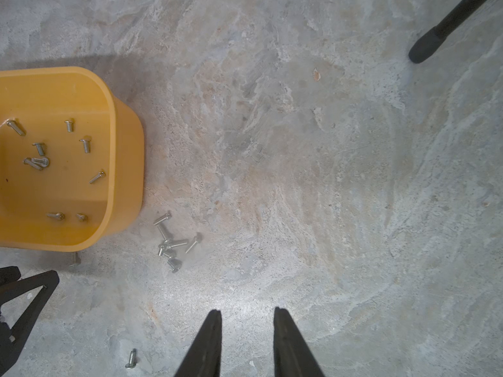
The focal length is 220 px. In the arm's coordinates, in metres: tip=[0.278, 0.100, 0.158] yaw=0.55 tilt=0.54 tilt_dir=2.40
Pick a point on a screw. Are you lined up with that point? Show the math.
Screw: pixel (131, 364)
Spot straight below the gripper: (271, 251)
Gap right in the picture ≈ -0.173 m
Gap up in the picture ≈ -0.135 m
Picture right, in the arm's axes = (cos(yaw), sin(yaw)) = (cos(0.55), sin(0.55)) = (0.853, 0.523)
Picture up, in the arm's axes = (-sin(yaw), cos(yaw)) = (-0.523, 0.853)
Move = gap right × picture right + gap up × picture up = -0.173 × (0.853, 0.523) + (-0.135) × (-0.523, 0.853) = (-0.077, -0.206) m
New position = tip + move = (0.278, 0.100) + (-0.077, -0.206) = (0.201, -0.106) m
Length of the move = √((-0.077)² + (-0.206)²) = 0.220 m
Lined up (within 0.02 m)? 0.220 ≥ 0.02, so no
